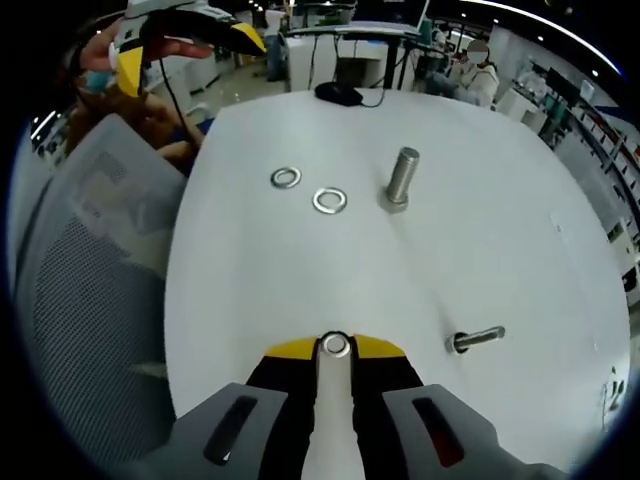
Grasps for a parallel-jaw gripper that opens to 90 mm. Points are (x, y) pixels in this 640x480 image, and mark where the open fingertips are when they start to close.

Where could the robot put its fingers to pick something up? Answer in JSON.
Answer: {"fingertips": [[381, 171], [422, 186]]}

